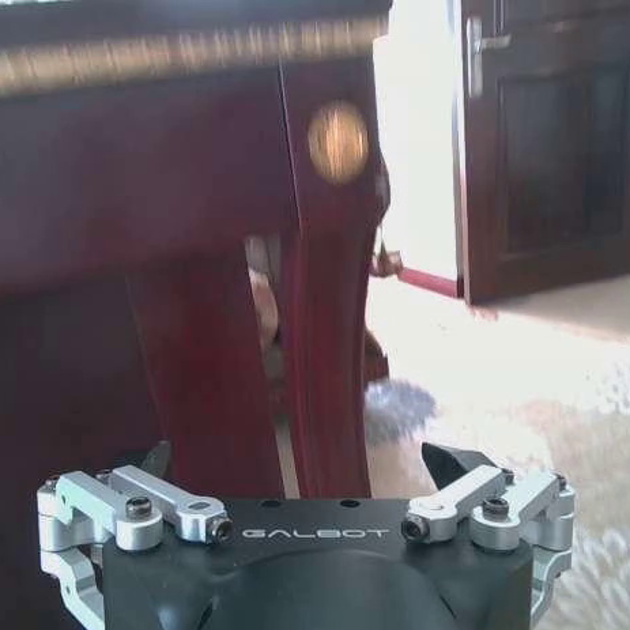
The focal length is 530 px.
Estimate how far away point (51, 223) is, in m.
0.306
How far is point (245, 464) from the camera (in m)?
0.912
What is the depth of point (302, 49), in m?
0.325
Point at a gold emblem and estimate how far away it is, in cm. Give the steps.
Position in the image: (336, 132)
Edge pixels: (334, 102), (343, 182)
Size in the image = sqrt((343 - 334)^2 + (182 - 102)^2) = 81 px
Actual size: about 5.1 cm
Distance from the camera = focal length * actual size / size in the image = 530 * 5.1 / 81 = 33.4 cm
